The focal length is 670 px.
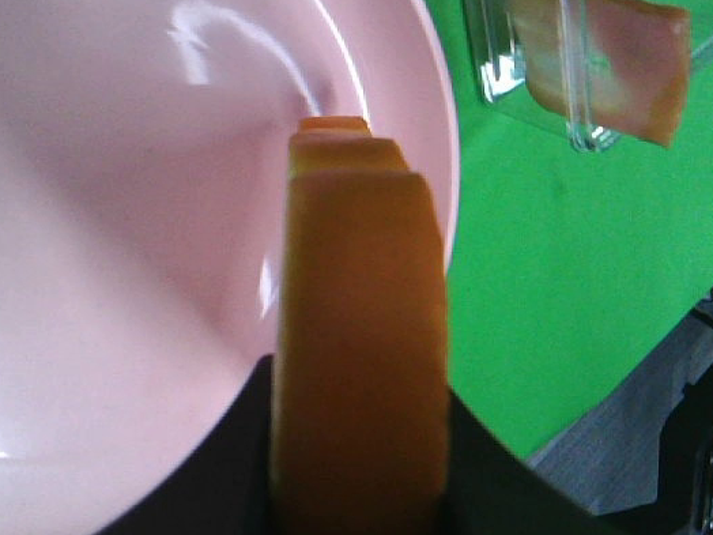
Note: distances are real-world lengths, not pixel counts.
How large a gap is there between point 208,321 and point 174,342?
0.45 inches

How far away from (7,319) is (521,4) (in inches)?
6.96

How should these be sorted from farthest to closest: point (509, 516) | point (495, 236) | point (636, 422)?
point (636, 422)
point (495, 236)
point (509, 516)

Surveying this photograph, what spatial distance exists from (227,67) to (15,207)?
0.063 meters

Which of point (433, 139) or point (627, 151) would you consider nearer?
point (433, 139)

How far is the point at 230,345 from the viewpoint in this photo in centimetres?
20.9

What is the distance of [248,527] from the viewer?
70 mm

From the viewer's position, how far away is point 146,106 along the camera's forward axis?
0.166 m

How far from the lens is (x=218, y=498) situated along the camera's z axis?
2.97 inches

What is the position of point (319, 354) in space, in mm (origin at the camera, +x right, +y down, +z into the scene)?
(-4, 9, 73)

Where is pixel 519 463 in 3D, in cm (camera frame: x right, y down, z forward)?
(2.0, 2.4, 8.5)

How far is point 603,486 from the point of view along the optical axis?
2.282 m

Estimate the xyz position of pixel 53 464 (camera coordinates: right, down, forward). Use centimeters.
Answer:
(-8.1, 5.2, 18.2)

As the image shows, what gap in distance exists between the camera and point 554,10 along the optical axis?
0.651 ft

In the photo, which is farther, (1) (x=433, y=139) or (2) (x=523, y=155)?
(2) (x=523, y=155)

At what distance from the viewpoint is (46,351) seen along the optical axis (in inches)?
6.74

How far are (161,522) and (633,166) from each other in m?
0.327

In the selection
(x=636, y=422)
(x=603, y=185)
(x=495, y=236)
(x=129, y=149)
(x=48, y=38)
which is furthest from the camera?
(x=636, y=422)

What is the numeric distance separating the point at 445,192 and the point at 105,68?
4.20 inches

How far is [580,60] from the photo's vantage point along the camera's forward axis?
20.2cm

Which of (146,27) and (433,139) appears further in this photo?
(433,139)

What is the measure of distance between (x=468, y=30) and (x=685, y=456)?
36.6 centimetres

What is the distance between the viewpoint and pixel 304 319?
7.3cm
